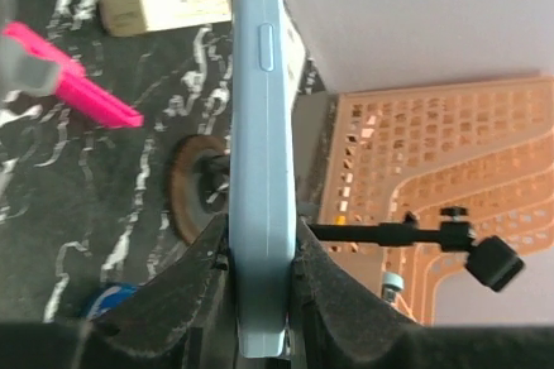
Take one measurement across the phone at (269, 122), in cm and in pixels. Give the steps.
Physical size ≈ 1.3 cm
Edge pixels: (233, 122), (290, 122)
Size in pixels = 290 - 233 = 57 px
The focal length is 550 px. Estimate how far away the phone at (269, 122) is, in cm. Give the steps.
Distance = focal length · physical size / size in pixels = 550 · 1.3 / 57 = 12.5 cm
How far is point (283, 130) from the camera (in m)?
0.125
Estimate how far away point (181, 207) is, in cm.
41.7
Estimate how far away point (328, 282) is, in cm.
9.5
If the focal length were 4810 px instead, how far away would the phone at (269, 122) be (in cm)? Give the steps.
Distance = focal length · physical size / size in pixels = 4810 · 1.3 / 57 = 109.7 cm
